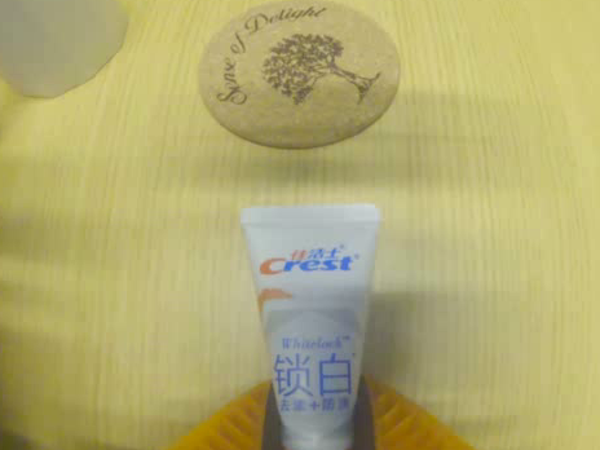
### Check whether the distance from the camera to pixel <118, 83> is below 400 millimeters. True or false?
true

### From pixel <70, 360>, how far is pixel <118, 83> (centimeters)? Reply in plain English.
Measured point to point, pixel <70, 360> and pixel <118, 83> are 14.2 centimeters apart.

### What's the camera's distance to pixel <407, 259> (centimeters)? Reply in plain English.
Measured from the camera, pixel <407, 259> is 14.7 centimeters away.

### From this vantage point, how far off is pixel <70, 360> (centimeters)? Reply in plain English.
The camera is separated from pixel <70, 360> by 14.3 centimeters.

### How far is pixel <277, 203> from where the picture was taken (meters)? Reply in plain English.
From where the picture was taken, pixel <277, 203> is about 0.156 meters away.

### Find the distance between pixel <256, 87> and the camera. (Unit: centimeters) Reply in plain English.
From the viewpoint of this photo, pixel <256, 87> is 16.1 centimeters away.

